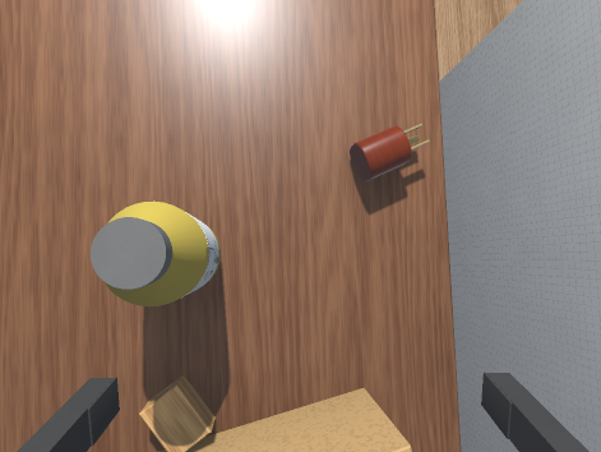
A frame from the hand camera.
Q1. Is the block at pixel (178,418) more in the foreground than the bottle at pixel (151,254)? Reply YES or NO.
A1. NO

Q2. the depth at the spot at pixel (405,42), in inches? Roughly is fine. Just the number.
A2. 13

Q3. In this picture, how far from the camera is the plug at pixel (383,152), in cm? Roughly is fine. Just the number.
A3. 28

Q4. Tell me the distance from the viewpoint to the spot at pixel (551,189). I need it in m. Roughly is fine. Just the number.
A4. 0.63

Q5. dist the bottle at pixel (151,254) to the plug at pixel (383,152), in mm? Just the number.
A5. 171

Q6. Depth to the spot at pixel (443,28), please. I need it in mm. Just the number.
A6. 1206

